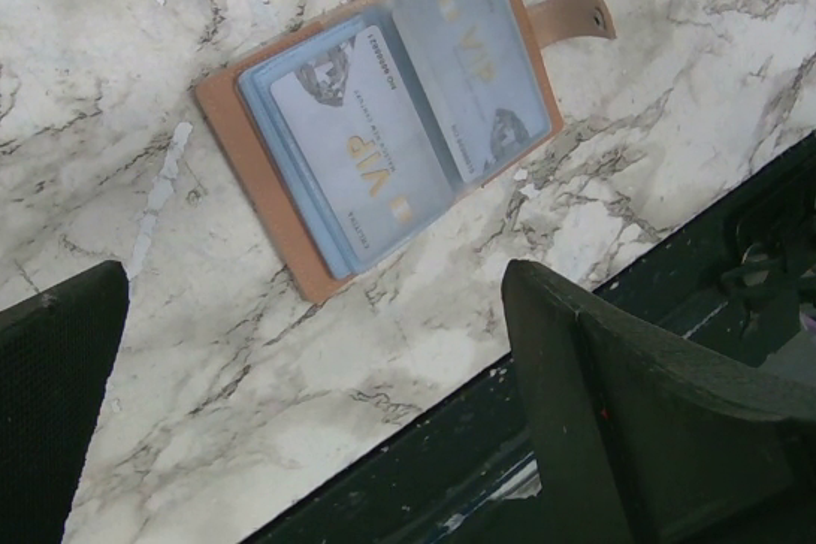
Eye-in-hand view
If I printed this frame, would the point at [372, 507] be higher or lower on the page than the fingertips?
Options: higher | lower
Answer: lower
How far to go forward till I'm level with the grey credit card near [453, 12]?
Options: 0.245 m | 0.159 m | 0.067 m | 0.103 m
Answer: 0.159 m
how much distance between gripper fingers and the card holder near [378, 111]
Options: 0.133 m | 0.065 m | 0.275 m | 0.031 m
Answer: 0.133 m
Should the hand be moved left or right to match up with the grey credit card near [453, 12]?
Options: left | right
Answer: right
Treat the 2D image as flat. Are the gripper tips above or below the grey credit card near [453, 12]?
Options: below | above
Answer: below
